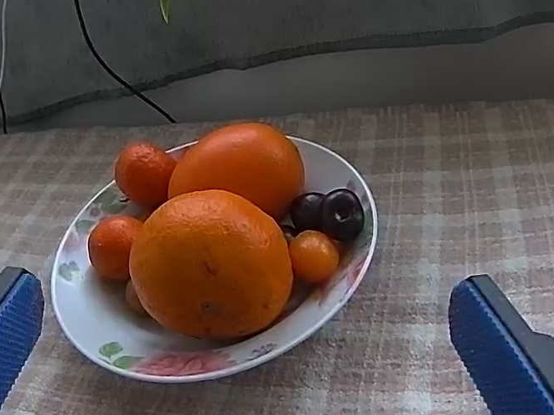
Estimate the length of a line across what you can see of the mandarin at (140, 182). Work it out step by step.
True size ≈ 3.7 cm
Endpoints: (134, 204), (151, 144)
Apparent size = sqrt((151 - 134)^2 + (204 - 144)^2) = 62 px
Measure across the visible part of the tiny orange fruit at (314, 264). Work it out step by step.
True size ≈ 2.6 cm
Endpoints: (314, 231), (314, 285)
Apparent size = 285 - 231 = 54 px
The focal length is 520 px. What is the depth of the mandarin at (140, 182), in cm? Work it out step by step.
Depth = focal length * true size / apparent size = 520 * 3.7 / 62 = 31.0 cm
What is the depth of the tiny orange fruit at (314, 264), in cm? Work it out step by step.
Depth = focal length * true size / apparent size = 520 * 2.6 / 54 = 25.0 cm
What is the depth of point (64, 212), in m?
0.372
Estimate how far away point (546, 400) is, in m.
0.063
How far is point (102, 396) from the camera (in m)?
0.228
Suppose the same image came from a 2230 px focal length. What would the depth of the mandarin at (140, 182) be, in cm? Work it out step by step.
Depth = focal length * true size / apparent size = 2230 * 3.7 / 62 = 133.1 cm
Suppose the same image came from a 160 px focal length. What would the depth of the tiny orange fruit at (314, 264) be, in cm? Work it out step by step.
Depth = focal length * true size / apparent size = 160 * 2.6 / 54 = 7.7 cm
